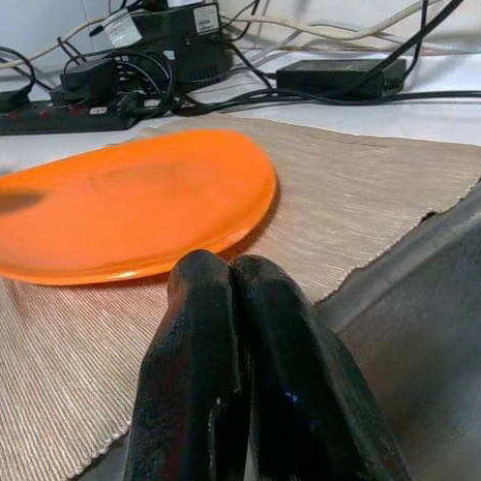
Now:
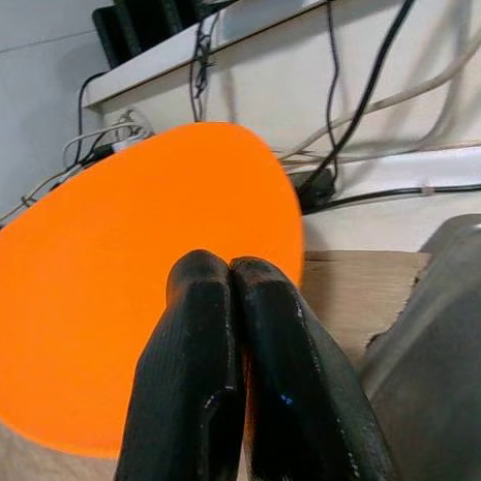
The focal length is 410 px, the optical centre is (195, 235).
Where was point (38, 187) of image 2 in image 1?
[77, 30]
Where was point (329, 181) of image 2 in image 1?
[402, 73]
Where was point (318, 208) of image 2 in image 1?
[381, 100]
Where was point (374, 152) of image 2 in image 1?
[465, 46]
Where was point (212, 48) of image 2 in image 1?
out of view
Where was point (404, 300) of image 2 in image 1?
[469, 188]
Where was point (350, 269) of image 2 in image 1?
[411, 154]
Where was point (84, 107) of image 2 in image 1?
out of view
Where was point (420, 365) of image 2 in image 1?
[468, 255]
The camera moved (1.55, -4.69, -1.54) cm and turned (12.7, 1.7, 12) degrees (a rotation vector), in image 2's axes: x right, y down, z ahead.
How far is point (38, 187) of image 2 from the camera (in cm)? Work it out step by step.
Same point in image 1: (77, 30)
Lens distortion: small
Corrected for the turn = (77, 30) rotated by (-12.7, -1.7, -12) degrees = (44, 159)
Parallax in y = 159 − 187 = -28 px
Pixels from centre = 159 − 235 = -76 px
Depth = (focal length × move down − pixels from centre × move ahead) ÷ parallax = (410 × (-4.69) − (-76) × (-1.54)) ÷ (-28) = (-1922.9 − 117.04) ÷ (-28) = -2039.94 ÷ (-28) = 72.9 cm
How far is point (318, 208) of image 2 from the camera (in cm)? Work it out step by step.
Same point in image 1: (381, 100)
Lens distortion: small
Corrected for the turn = (381, 100) rotated by (-12.7, -1.7, -12) degrees = (336, 164)
Parallax in y = 164 − 208 = -44 px
Pixels from centre = 164 − 235 = -71 px
Depth = (focal length × move down − pixels from centre × move ahead) ÷ parallax = (410 × (-4.69) − (-71) × (-1.54)) ÷ (-44) = (-1922.9 − 109.34) ÷ (-44) = -2032.24 ÷ (-44) = 46.2 cm
